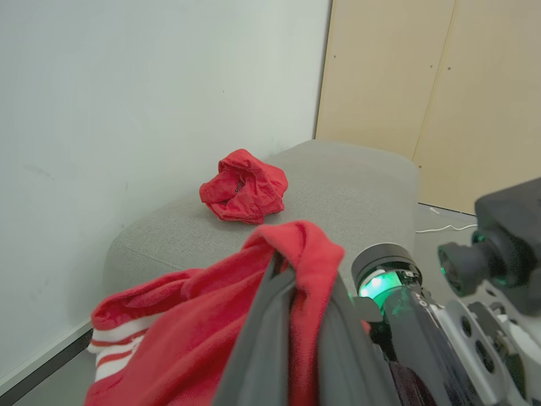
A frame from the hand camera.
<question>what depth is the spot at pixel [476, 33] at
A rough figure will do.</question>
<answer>107 centimeters.</answer>
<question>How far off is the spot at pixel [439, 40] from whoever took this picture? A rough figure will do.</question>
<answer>114 centimeters.</answer>
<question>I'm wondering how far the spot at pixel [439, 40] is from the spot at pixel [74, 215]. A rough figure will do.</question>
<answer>146 centimeters.</answer>
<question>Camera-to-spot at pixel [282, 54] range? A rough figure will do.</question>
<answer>119 centimeters.</answer>
